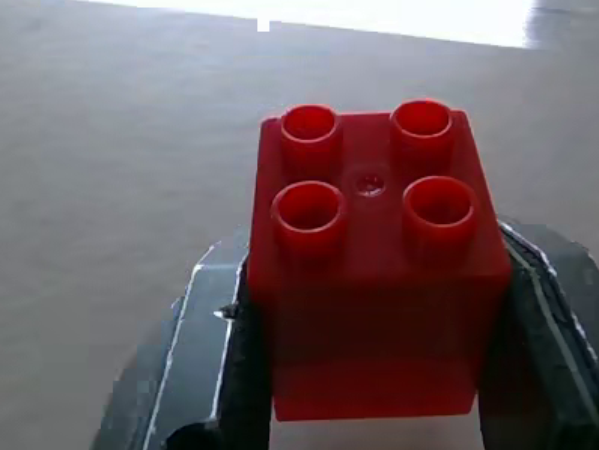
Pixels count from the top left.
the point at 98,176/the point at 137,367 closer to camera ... the point at 137,367
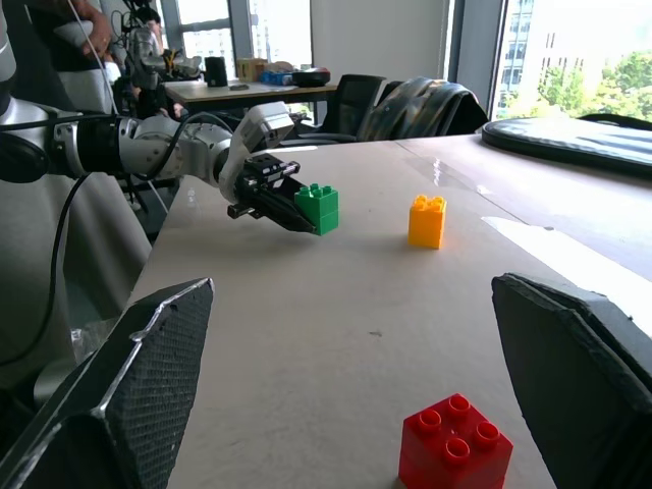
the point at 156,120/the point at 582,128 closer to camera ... the point at 156,120
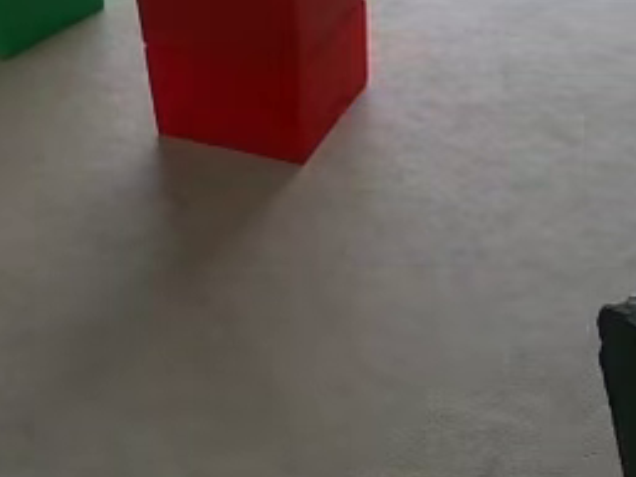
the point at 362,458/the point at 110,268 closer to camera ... the point at 362,458
